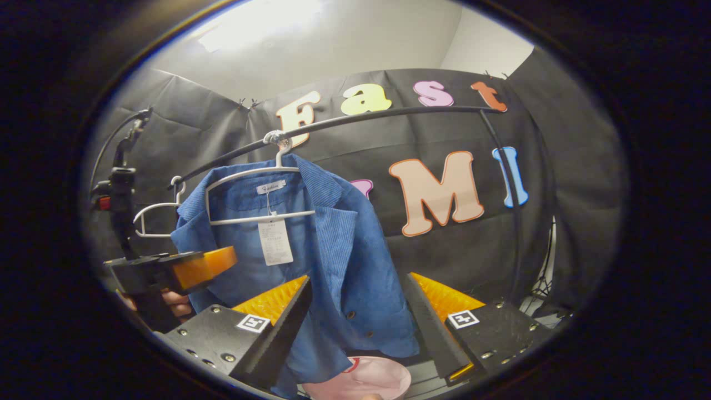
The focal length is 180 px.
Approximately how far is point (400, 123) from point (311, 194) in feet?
1.941

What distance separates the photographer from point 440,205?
0.614 meters

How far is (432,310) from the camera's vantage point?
0.262 ft

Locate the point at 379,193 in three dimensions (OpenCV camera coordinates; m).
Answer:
(0.082, -0.046, 0.660)

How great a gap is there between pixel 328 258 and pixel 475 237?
59.9cm

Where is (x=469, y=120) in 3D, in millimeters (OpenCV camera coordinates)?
(527, -450, 628)

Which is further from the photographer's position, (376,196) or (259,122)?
(259,122)

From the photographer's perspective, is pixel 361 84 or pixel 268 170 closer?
pixel 268 170

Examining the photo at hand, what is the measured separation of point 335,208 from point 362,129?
54.8 centimetres

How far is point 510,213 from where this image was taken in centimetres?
56.0

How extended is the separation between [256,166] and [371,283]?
364 mm

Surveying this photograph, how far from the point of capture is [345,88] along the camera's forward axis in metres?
0.769

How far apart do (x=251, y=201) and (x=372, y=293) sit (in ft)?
1.106

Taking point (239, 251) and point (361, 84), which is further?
point (361, 84)

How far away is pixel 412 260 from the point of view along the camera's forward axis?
2.050 feet

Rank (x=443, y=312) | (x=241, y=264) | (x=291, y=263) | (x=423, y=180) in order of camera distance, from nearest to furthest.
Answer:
(x=443, y=312) < (x=241, y=264) < (x=291, y=263) < (x=423, y=180)

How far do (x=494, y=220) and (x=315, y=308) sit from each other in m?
0.732

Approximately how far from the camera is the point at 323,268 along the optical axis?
317 mm

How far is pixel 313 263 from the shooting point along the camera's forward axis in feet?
1.058

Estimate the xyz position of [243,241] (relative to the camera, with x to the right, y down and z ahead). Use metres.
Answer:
(-0.194, 0.072, 0.252)

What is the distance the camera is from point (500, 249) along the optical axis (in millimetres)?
557

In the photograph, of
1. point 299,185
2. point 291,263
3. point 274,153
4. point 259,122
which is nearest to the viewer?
point 291,263

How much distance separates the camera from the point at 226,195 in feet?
0.818
